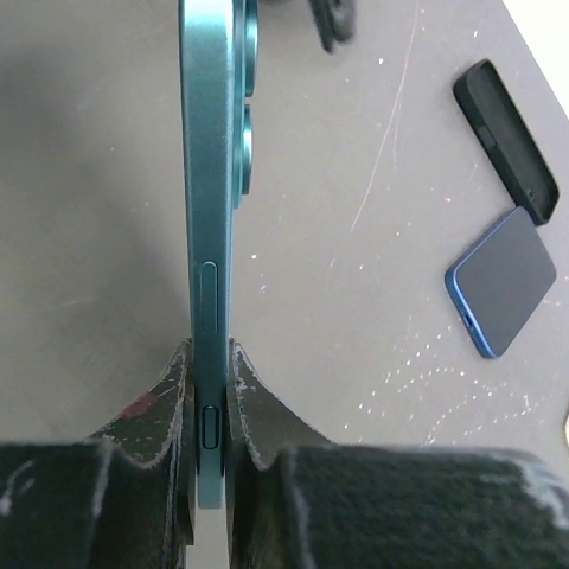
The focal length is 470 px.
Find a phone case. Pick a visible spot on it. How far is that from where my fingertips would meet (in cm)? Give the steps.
Where the fingertips would meet: pixel (214, 351), depth ≈ 14.9 cm
Phone case: pixel (483, 97), depth ≈ 41.3 cm
Ahead = object depth - fingertip depth = 41.3 - 14.9 = 26.4 cm
Right of the fingertips ≈ 23.4 cm
Down from the fingertips ≈ -19.1 cm
Total distance = √(ahead² + right² + down²) = √(26.4² + 23.4² + (-19.1)²) = 40.1 cm
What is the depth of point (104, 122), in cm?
20.2
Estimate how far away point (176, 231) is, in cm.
20.9
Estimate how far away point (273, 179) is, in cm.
25.0
